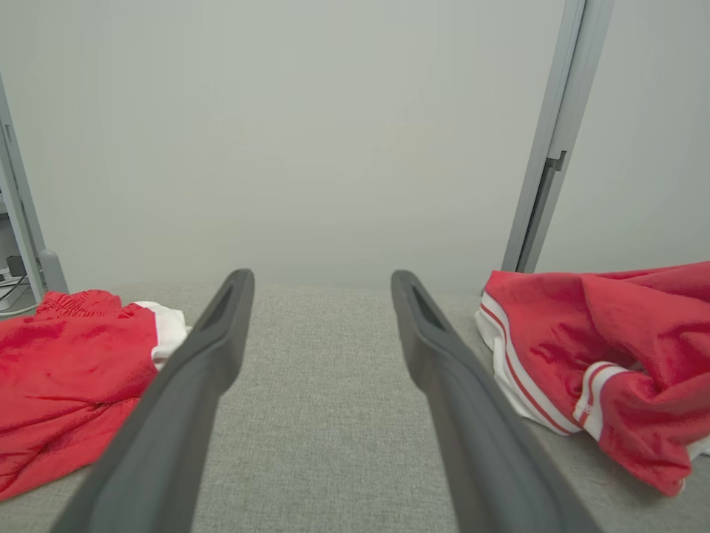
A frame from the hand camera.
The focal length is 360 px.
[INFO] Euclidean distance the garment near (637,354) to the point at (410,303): 195 millimeters.
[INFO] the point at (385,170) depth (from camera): 651 millimeters.
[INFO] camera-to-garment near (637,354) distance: 212 millimeters.
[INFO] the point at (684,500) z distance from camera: 216 millimeters.
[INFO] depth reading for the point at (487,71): 578 millimeters.
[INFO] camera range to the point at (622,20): 541 millimeters.
